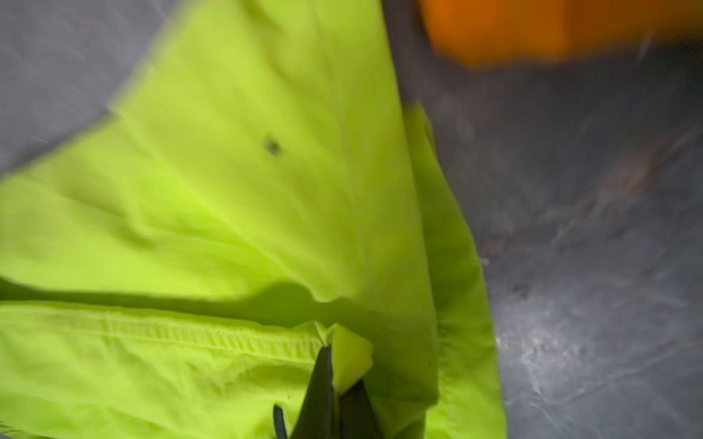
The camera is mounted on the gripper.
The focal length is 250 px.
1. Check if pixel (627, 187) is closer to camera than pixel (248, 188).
Yes
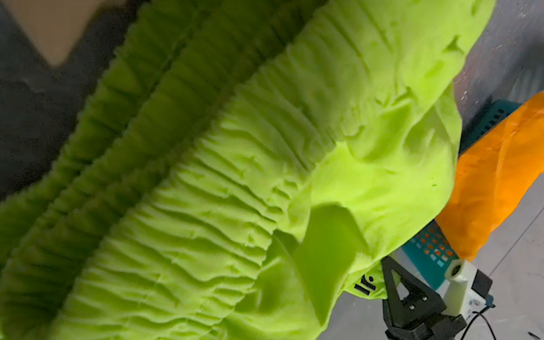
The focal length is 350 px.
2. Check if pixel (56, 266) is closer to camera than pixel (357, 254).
Yes
